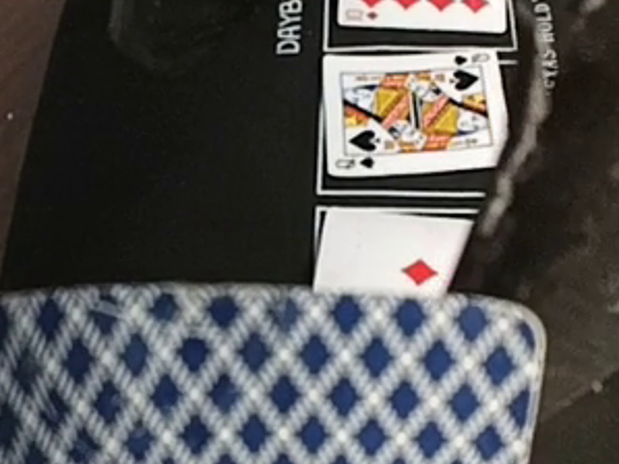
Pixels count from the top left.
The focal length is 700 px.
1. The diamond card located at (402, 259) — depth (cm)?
29.4
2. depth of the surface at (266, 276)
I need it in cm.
30.1
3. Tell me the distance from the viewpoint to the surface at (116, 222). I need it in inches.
12.5
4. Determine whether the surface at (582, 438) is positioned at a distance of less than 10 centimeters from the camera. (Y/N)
N
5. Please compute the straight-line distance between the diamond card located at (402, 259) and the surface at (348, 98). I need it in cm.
8.4
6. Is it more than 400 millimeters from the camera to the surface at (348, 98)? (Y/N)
N
